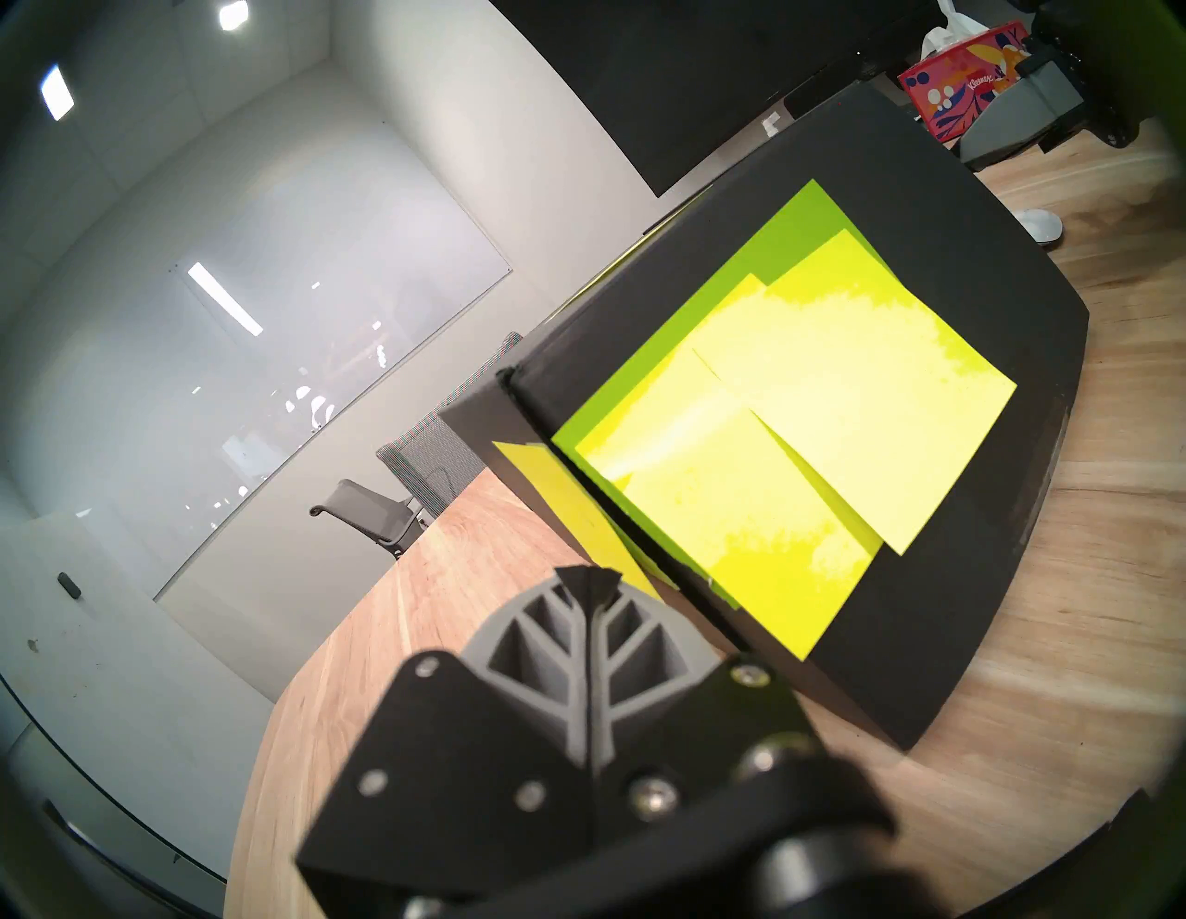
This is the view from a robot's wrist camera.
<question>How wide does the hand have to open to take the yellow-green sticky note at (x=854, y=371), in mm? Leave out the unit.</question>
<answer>75</answer>
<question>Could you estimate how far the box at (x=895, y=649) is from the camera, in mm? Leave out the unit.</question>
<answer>110</answer>
